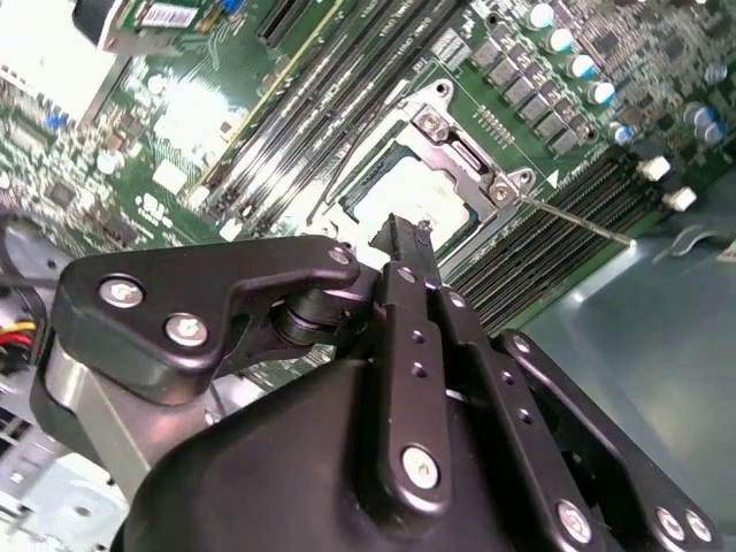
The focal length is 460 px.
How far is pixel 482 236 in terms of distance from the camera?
0.729 ft

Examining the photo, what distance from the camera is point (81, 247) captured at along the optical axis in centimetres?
23.7

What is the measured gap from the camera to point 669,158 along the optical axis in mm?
201

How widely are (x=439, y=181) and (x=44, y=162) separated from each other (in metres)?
0.19

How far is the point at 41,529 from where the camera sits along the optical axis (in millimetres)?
214

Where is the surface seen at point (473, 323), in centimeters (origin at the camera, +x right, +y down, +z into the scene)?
(2.8, 1.3, 11.8)

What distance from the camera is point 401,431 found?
6.7 centimetres

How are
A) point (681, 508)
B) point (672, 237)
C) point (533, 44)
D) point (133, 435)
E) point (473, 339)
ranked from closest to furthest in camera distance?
point (133, 435)
point (681, 508)
point (473, 339)
point (533, 44)
point (672, 237)

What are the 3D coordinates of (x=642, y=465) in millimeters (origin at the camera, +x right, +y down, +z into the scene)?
(56, 39, 92)

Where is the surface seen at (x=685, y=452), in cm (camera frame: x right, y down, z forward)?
(10.3, 5.8, 14.5)

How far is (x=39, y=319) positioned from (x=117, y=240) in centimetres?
5.4

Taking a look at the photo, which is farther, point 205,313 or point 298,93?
point 298,93

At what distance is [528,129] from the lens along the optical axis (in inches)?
7.87

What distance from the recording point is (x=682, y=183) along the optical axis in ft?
0.68

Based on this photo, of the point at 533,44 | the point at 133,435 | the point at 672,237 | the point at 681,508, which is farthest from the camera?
the point at 672,237

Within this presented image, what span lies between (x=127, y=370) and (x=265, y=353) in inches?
1.54

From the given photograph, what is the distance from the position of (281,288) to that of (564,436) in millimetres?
71

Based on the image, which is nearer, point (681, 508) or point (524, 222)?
point (681, 508)

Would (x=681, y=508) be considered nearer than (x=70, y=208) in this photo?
Yes

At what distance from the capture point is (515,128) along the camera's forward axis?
0.656ft

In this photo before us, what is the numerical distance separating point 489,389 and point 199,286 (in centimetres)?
5.8

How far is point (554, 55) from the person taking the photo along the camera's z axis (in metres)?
0.19

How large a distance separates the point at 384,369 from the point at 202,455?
33mm
